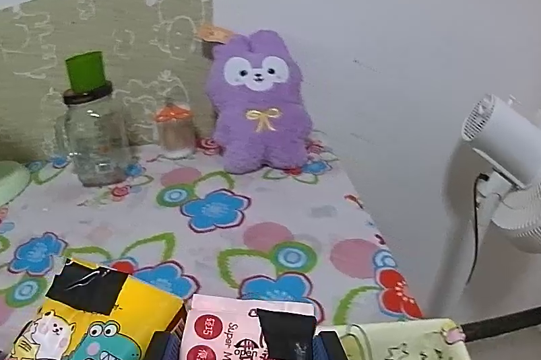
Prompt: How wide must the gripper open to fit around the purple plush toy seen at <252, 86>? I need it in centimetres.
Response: 12.3cm

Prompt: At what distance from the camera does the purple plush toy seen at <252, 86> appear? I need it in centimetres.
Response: 54.7cm

